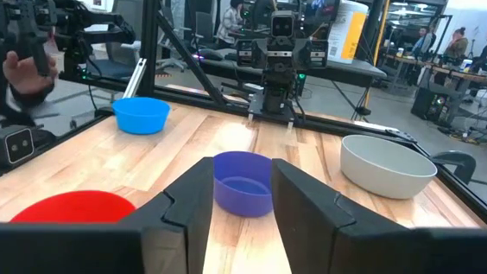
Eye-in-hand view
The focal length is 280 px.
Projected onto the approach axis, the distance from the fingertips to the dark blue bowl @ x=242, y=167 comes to 30.7 centimeters.
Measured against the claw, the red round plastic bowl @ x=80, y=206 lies left.
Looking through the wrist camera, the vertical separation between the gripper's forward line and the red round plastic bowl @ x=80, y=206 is 14.0 centimeters down.
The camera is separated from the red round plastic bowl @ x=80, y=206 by 30.6 centimeters.
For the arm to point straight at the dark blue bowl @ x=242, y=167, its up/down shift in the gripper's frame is 17.7 centimeters down.
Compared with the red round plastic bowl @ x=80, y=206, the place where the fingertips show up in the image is higher.
